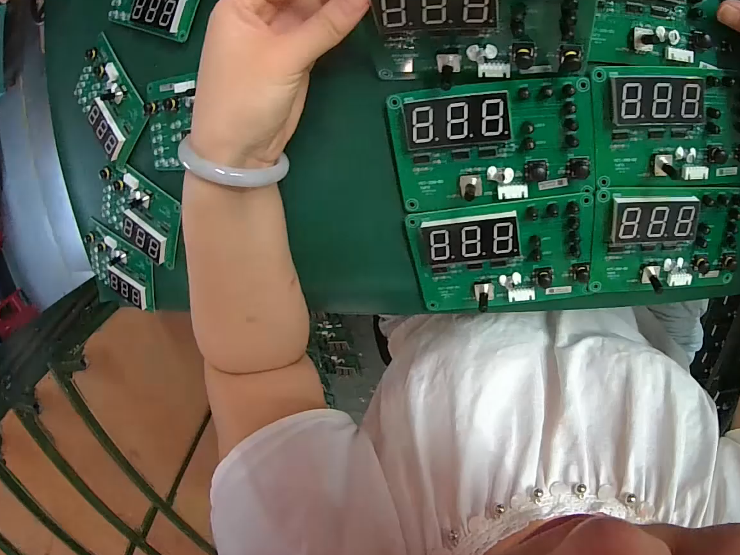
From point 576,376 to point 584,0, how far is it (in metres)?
0.246

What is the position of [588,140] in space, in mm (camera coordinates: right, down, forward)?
(125, -79, 193)

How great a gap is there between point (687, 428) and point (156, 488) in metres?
0.985

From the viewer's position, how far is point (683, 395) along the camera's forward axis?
213mm

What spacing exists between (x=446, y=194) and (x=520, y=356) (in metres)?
0.131

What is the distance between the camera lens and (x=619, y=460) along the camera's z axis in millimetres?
199

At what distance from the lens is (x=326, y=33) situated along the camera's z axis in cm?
16.1

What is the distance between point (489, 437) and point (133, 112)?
0.377m

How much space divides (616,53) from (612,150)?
0.059 meters

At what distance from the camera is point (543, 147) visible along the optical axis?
20.5 cm

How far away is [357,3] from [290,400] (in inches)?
10.10

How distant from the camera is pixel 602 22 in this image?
15.7cm

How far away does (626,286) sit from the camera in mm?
229

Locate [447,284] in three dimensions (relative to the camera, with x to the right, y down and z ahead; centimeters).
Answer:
(5.3, 0.5, 26.9)

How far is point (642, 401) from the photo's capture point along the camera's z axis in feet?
0.711

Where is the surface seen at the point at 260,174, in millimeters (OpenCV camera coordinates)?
(-61, -54, 204)

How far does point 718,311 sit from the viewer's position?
0.629 m

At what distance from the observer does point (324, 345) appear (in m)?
1.165
